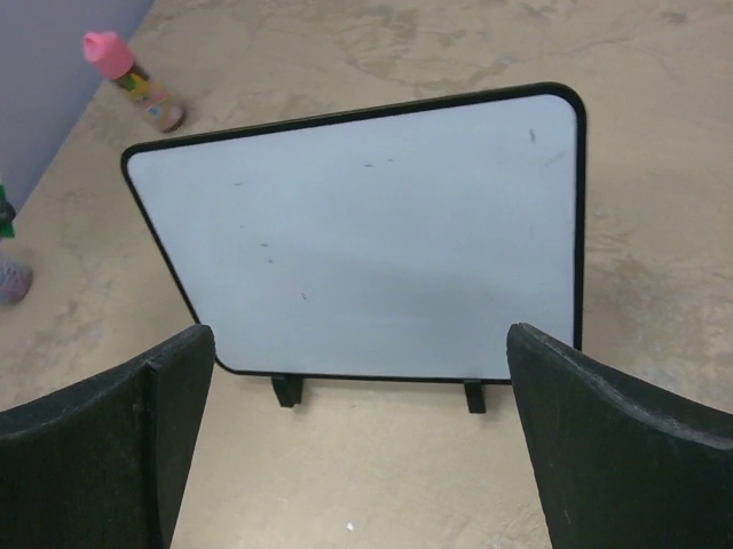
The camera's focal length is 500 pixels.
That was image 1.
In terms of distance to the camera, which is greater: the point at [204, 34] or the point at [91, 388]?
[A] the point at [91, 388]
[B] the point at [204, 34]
[B]
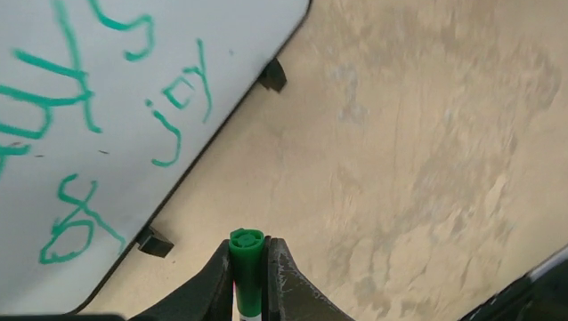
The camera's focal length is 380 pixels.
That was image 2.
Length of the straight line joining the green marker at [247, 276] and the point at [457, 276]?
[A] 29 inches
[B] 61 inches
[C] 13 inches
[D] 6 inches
[C]
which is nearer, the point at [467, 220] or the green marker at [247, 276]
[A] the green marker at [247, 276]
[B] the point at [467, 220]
[A]
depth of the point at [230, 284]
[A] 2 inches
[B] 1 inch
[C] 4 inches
[C]
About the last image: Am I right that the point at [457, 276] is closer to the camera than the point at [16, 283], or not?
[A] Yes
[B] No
[B]
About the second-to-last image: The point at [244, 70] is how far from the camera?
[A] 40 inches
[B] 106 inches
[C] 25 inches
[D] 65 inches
[C]
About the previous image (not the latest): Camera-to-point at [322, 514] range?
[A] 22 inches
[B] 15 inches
[B]
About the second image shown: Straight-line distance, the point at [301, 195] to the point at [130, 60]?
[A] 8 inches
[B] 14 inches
[A]
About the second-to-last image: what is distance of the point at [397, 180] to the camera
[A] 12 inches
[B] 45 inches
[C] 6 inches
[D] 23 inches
[A]
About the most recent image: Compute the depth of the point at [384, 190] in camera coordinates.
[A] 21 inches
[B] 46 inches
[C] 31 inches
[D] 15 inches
[D]
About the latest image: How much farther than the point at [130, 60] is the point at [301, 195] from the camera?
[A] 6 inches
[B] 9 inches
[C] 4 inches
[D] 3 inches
[A]
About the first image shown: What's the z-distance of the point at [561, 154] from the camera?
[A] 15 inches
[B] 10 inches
[B]
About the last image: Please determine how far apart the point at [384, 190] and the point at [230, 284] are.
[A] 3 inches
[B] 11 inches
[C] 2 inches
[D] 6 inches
[B]
